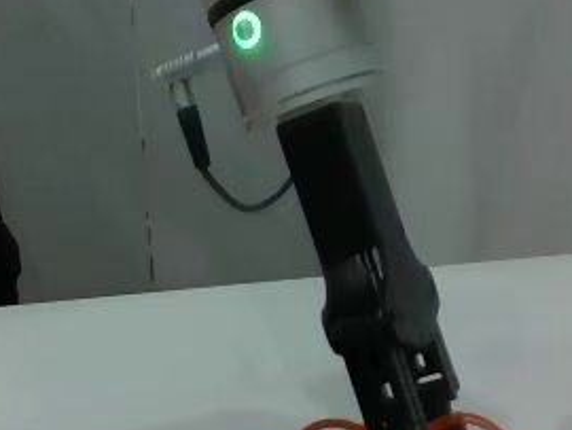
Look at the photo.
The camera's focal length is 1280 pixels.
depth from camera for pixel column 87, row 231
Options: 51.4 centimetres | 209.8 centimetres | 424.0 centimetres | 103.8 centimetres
209.8 centimetres
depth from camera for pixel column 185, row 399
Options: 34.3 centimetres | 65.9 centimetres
65.9 centimetres
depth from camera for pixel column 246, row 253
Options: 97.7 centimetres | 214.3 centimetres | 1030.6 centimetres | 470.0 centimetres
214.3 centimetres
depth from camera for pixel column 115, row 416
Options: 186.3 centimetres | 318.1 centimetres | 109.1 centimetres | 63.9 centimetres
63.9 centimetres
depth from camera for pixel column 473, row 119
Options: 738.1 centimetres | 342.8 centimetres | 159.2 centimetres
159.2 centimetres
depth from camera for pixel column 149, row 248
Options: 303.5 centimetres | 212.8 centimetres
212.8 centimetres
